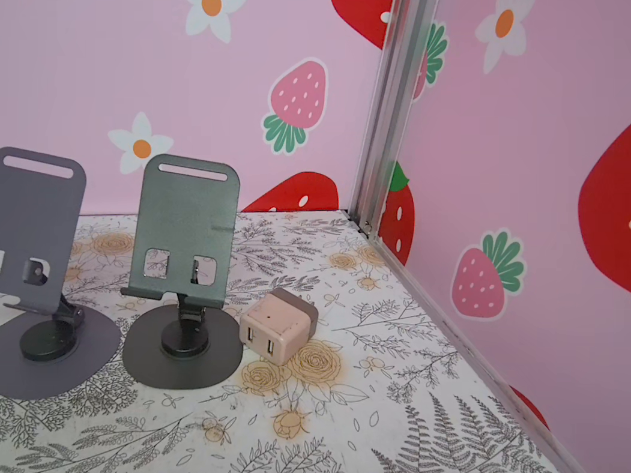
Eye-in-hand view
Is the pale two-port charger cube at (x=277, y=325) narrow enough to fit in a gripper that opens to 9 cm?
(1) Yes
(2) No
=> (1) Yes
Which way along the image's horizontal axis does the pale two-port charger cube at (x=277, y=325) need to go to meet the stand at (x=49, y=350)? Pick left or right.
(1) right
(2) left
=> (2) left
